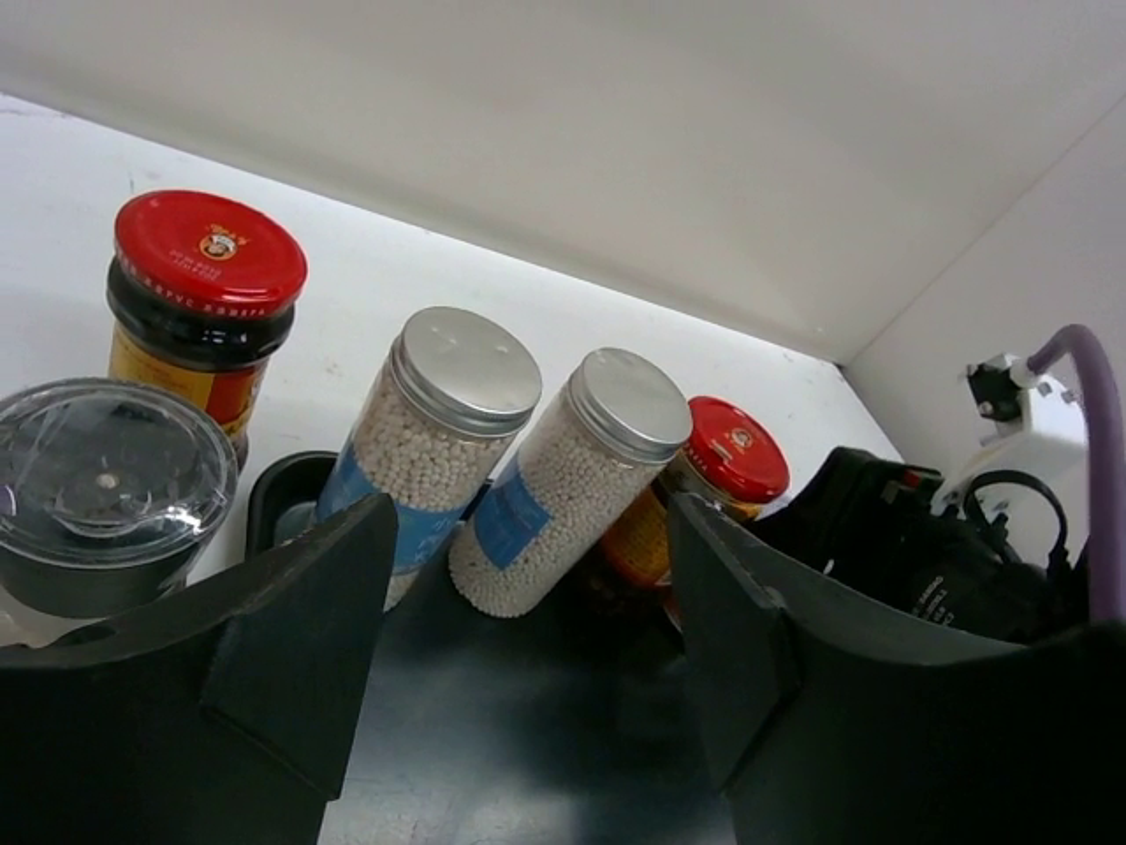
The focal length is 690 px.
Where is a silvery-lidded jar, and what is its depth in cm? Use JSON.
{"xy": [454, 391], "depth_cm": 23.9}
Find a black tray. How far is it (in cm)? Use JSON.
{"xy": [541, 729], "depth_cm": 33.6}
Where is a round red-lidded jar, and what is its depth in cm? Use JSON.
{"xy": [204, 280], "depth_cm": 23.6}
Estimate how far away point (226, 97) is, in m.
0.521
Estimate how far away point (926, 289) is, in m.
0.880
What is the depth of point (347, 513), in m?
0.131
